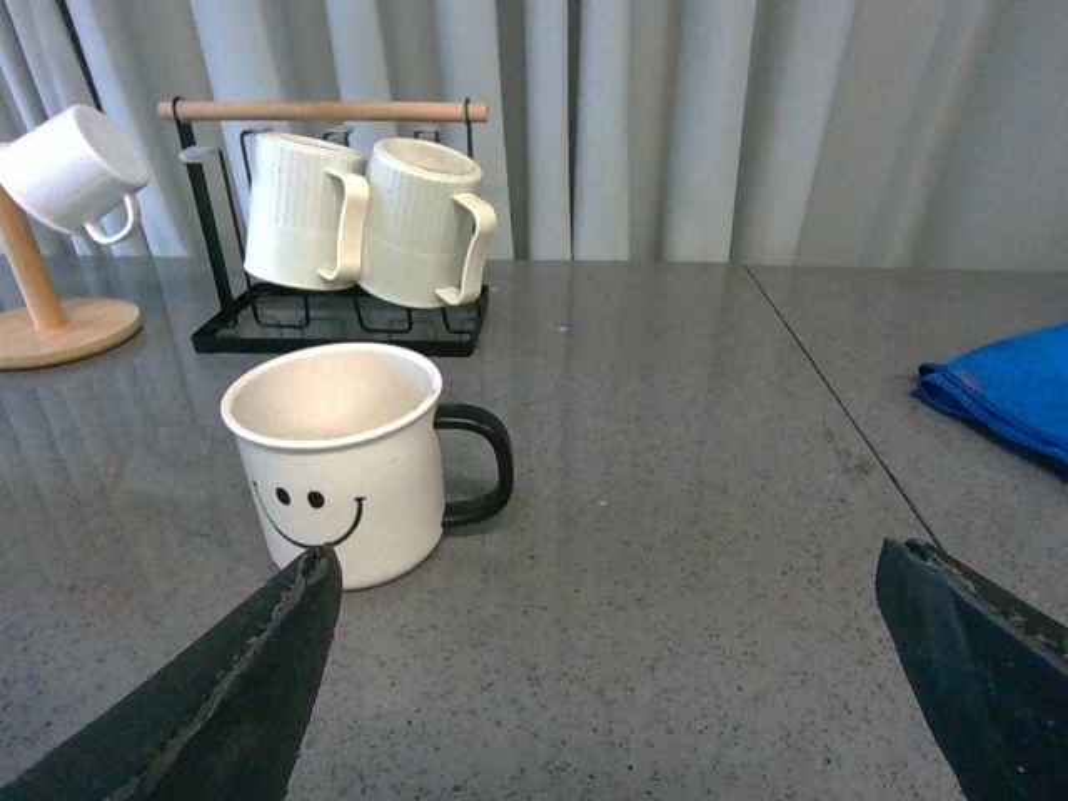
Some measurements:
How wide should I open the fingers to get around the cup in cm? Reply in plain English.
Somewhere near 10.6 cm.
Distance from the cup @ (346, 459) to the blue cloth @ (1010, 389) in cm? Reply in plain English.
Best guess: 40.7 cm.
